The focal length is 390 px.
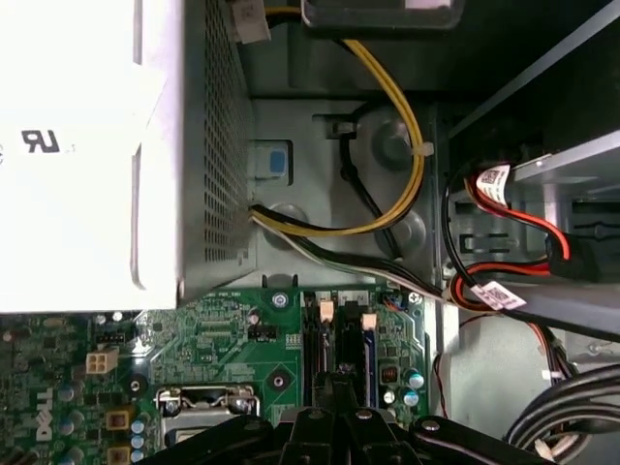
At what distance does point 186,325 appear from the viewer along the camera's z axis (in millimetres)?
204

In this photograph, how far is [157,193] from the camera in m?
0.066

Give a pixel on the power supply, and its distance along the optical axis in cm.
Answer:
(69, 145), 6.5 cm

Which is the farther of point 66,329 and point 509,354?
point 509,354

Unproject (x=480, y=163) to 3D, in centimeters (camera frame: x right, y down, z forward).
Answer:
(7.0, -3.1, 15.7)

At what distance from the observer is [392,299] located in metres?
0.202

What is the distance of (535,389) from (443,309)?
0.082 metres

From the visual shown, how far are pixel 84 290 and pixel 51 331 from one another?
0.171 metres

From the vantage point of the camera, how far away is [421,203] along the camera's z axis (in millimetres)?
224

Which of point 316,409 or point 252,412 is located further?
point 252,412

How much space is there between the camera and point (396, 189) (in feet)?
0.736

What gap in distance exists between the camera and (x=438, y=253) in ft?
0.717

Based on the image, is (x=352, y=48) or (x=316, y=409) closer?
(x=316, y=409)

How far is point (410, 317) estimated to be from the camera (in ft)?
0.692

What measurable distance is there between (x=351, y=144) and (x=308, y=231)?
0.229ft

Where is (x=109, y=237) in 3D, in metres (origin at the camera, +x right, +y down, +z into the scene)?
(-0.034, 0.000, 0.065)

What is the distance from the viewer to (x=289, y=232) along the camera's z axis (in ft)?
0.617

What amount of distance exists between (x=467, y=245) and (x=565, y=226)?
0.061m
